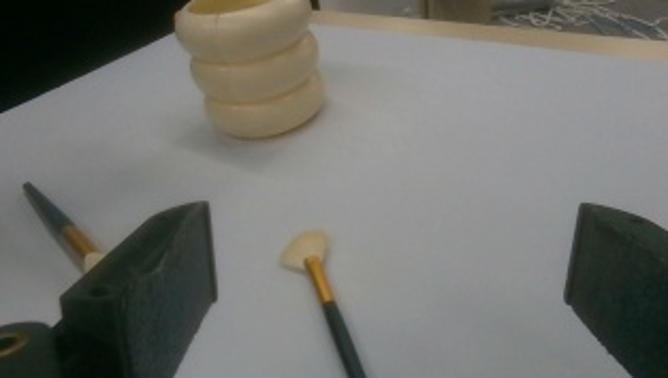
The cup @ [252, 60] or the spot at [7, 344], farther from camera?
the cup @ [252, 60]
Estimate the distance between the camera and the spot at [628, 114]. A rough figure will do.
0.32 meters
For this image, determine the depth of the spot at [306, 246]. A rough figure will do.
0.26 meters
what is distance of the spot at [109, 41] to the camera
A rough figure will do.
0.60 meters
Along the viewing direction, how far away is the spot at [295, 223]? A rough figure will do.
0.29 meters
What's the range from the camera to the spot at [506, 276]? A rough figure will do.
0.23 meters
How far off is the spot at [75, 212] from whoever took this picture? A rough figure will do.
0.33 meters
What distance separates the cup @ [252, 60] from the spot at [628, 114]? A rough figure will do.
0.27 meters
